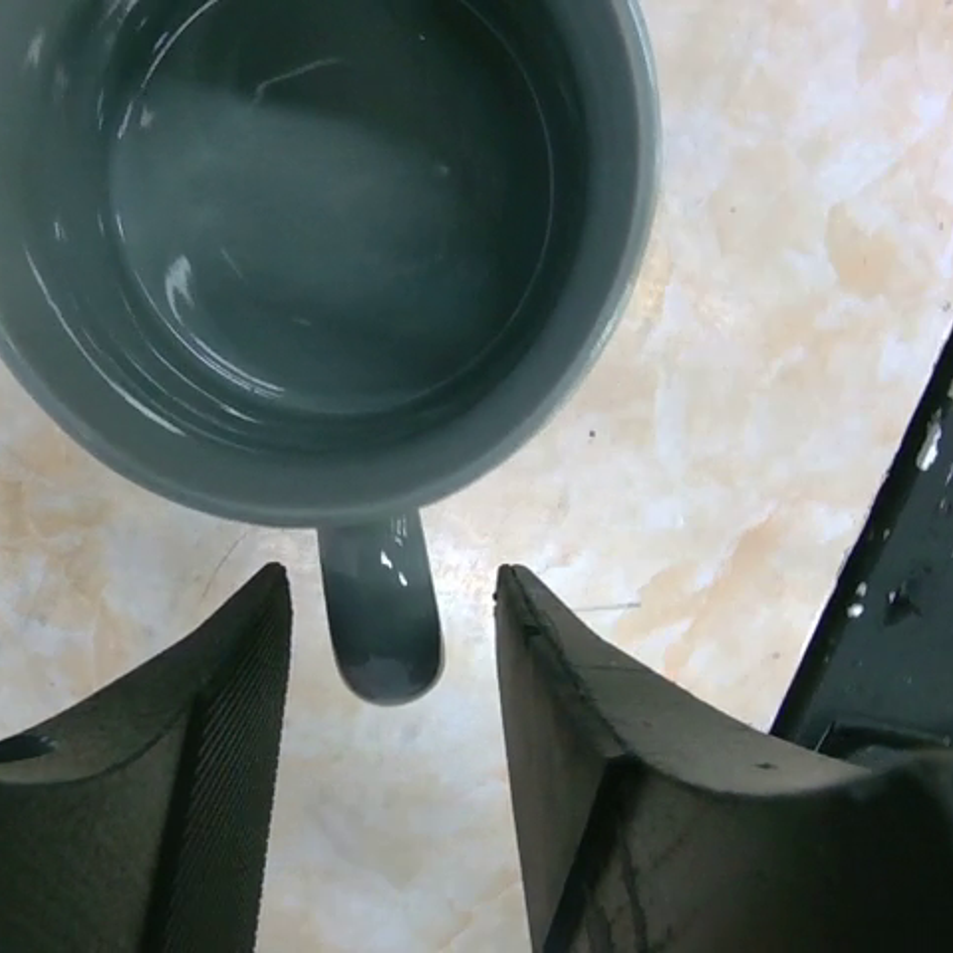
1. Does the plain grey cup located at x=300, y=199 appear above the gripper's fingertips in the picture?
yes
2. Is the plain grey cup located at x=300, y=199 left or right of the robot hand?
left
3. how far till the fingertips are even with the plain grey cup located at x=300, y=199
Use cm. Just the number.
8
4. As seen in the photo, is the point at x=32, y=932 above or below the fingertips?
below
